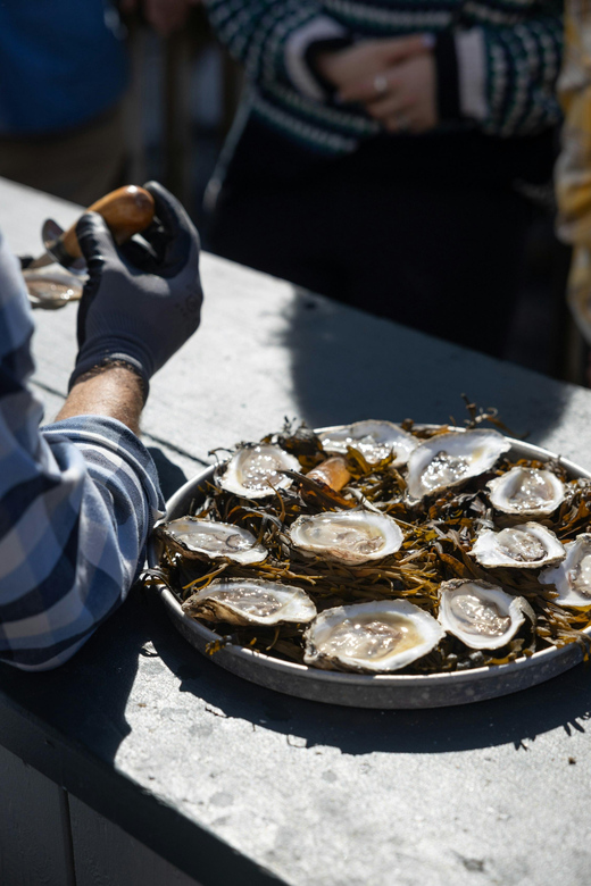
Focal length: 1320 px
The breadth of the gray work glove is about 9.5 centimeters.
